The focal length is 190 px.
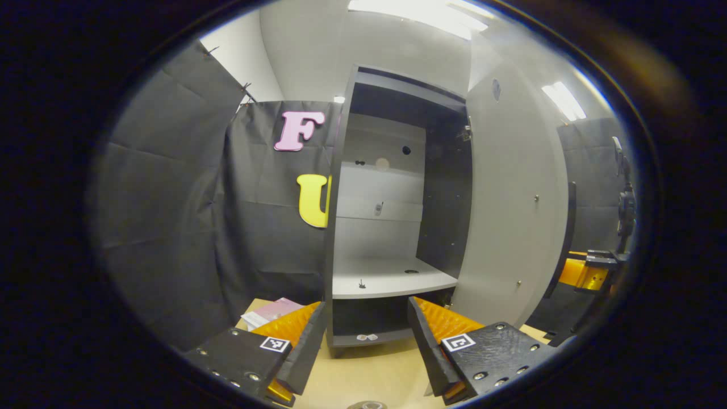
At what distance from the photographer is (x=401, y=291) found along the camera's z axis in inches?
15.67

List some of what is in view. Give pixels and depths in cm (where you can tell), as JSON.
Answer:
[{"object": "tabletop", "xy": [368, 375]}, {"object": "pink booklet", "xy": [272, 309], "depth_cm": 54.7}, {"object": "cabinet", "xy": [341, 227], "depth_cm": 64.4}, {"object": "light shelf", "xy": [386, 281], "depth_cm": 45.9}]

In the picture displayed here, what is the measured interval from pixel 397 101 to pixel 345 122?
0.284m

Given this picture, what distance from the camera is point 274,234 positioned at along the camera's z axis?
33.57 inches

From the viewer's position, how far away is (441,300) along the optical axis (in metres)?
0.478

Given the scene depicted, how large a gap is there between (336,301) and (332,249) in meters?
0.439

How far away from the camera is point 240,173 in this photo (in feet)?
2.734

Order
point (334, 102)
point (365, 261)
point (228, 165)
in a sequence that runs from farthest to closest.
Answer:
point (334, 102) > point (228, 165) > point (365, 261)

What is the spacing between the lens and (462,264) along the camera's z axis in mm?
435

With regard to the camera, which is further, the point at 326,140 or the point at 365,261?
the point at 326,140

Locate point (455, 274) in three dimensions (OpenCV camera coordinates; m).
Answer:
(0.275, 0.224, 0.454)

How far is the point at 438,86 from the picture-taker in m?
0.424

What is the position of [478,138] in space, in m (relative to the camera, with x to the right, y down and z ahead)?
(0.335, -0.227, 0.413)

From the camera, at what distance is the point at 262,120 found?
92.5 centimetres

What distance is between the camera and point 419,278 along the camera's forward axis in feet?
1.598

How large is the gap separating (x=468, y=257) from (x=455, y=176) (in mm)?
281

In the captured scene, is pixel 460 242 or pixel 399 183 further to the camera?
pixel 399 183

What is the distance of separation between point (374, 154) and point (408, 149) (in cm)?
15.6
